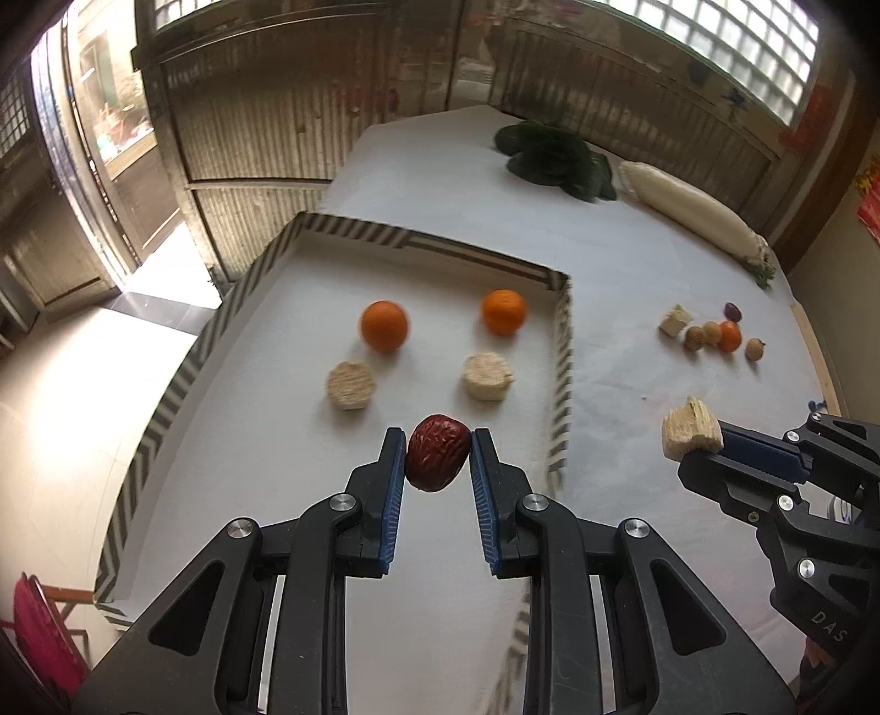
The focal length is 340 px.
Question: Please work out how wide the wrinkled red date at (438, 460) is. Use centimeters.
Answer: Roughly 2.1 cm.

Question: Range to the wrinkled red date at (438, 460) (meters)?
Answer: Depth: 0.110 m.

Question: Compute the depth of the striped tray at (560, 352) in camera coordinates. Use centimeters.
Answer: Maybe 21.8 cm.

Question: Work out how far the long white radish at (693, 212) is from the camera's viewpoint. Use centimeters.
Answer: About 35.9 cm.

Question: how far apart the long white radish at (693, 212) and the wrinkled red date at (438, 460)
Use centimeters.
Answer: Close to 52.1 cm.

